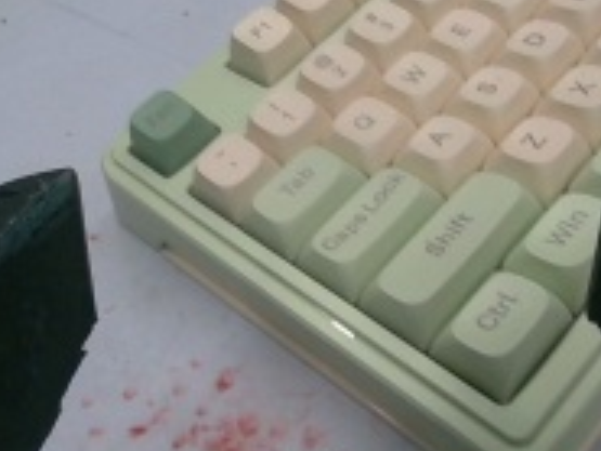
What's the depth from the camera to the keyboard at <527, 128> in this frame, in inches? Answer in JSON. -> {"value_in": 6.2}
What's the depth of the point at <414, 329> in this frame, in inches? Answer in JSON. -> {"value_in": 5.4}
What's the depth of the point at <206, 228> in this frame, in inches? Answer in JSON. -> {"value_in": 6.8}
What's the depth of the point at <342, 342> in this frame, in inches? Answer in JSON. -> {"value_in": 5.7}
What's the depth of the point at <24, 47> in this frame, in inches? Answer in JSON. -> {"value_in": 12.4}
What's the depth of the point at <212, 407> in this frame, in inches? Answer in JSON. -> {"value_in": 6.7}
